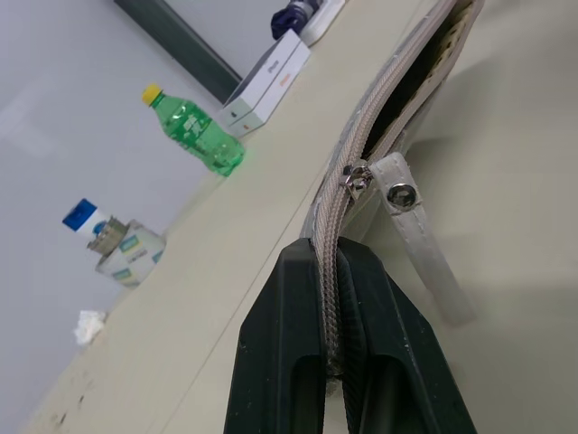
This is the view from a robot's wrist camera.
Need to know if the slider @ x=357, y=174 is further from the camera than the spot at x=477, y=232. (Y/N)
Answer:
N
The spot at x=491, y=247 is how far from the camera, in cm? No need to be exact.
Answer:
14 cm
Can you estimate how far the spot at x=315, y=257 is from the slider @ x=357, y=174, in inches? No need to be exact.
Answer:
1 in
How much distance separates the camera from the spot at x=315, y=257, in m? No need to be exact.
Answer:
0.08 m
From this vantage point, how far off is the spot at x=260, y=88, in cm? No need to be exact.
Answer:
53 cm
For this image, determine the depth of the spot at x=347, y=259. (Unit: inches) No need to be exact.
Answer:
3 in
